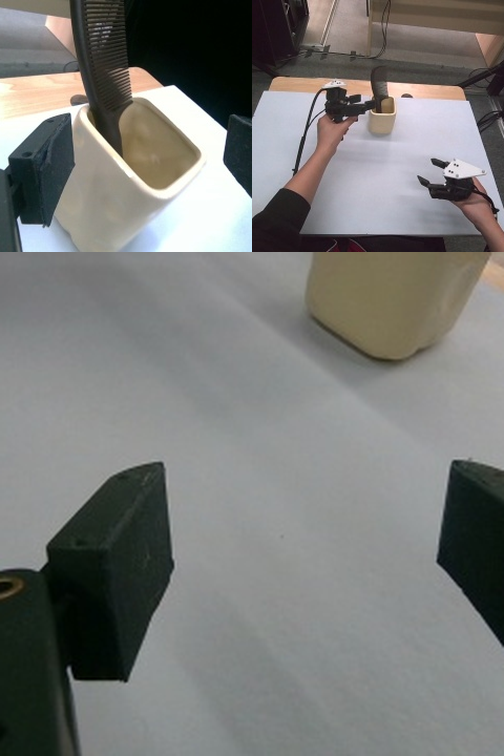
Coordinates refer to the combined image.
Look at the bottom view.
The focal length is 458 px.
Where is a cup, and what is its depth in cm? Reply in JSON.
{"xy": [387, 301], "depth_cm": 25.3}
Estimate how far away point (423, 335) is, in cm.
27.2
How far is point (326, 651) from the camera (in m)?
0.17
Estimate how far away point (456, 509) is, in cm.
9.9
